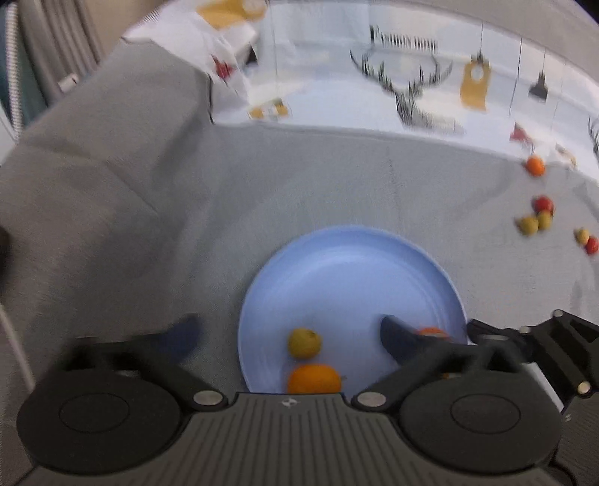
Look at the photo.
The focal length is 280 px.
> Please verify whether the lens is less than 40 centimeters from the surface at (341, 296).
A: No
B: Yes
B: Yes
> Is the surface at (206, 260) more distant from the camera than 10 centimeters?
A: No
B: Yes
B: Yes
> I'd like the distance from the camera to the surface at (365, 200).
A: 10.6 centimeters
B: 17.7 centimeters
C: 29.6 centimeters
C: 29.6 centimeters
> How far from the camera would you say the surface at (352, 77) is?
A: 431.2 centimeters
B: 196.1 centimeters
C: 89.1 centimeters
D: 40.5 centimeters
D: 40.5 centimeters
